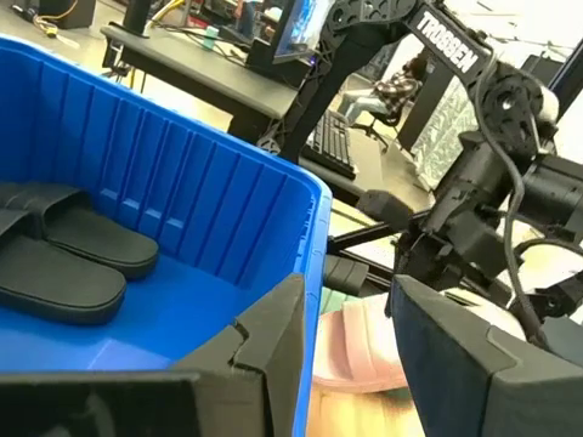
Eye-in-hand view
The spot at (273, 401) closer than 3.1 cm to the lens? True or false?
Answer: False.
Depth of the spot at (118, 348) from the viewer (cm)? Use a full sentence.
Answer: The spot at (118, 348) lies at roughly 42.1 cm from the camera.
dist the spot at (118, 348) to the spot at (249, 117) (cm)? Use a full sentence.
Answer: The distance from the spot at (118, 348) to the spot at (249, 117) is 61.4 cm.
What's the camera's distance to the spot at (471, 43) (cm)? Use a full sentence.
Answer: The z-distance from the camera to the spot at (471, 43) is 40.5 cm.
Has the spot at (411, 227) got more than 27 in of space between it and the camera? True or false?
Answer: False.
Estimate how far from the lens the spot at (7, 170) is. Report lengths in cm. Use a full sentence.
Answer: Along the camera's viewing axis, the spot at (7, 170) is 52.2 cm out.
